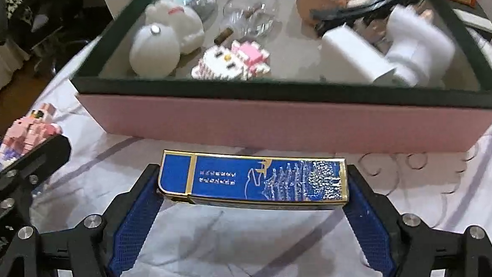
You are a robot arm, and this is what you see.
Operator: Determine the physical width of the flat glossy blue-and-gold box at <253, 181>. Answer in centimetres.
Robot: Probably around 2.1 cm.
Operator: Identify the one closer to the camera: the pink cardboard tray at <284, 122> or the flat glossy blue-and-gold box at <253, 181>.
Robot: The flat glossy blue-and-gold box, by the look of it.
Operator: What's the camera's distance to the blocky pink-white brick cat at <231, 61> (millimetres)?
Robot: About 177 mm from the camera.
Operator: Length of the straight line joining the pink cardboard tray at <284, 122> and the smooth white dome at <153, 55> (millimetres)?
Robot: The distance is about 112 mm.
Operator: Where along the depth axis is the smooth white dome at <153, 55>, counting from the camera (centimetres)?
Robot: 18.5 cm.
